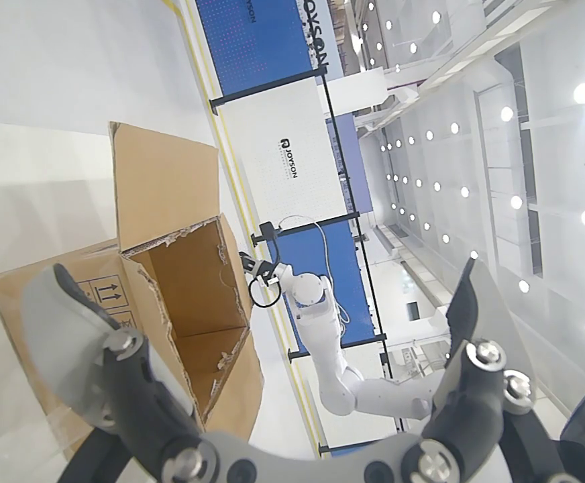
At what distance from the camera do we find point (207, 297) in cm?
64.7

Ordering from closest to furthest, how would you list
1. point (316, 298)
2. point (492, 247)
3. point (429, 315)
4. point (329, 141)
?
point (316, 298), point (329, 141), point (492, 247), point (429, 315)

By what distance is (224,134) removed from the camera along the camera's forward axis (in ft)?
10.653

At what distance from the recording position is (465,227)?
21.402 ft

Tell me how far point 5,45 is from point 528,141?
19.176 feet

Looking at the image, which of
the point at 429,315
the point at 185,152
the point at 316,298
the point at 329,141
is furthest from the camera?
the point at 429,315

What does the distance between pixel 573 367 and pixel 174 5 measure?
6.615 metres

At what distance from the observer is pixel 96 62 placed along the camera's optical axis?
161.5cm

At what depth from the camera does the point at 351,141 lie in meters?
5.951

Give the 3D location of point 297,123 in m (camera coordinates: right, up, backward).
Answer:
(0.049, 1.132, -3.116)

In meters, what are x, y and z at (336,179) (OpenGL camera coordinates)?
(0.440, 0.620, -3.220)

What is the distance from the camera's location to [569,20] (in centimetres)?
351.6

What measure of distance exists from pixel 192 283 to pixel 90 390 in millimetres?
577

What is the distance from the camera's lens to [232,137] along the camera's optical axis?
324.7 cm

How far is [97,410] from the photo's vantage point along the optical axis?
0.278 ft

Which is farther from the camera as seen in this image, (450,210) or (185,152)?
(450,210)

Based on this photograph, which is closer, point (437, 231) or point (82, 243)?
point (82, 243)

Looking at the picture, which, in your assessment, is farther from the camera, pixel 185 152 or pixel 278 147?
pixel 278 147

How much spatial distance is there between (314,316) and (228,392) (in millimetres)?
308

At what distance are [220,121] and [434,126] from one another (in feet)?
17.482

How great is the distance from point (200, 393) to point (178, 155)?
324 mm

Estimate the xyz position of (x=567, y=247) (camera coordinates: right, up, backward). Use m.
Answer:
(3.920, -0.084, -4.225)

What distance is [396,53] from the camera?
22.975 ft
